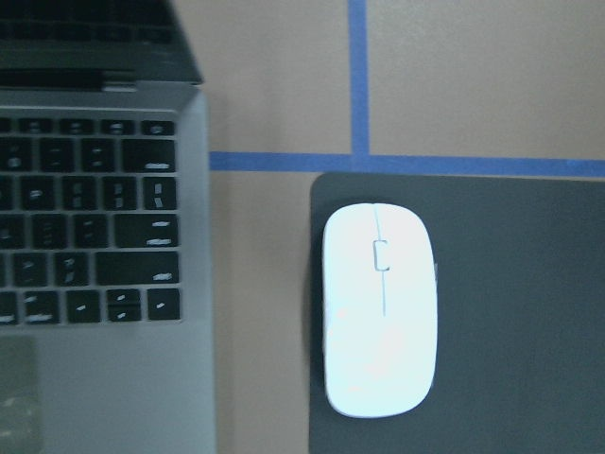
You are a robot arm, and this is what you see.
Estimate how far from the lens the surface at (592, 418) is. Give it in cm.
26.2 cm

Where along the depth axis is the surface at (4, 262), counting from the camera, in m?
0.213 m

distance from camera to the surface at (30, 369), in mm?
217 mm

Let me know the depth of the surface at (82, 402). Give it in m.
0.221 m

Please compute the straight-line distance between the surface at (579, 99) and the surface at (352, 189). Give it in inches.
5.7 in

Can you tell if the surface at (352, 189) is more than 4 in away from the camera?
yep

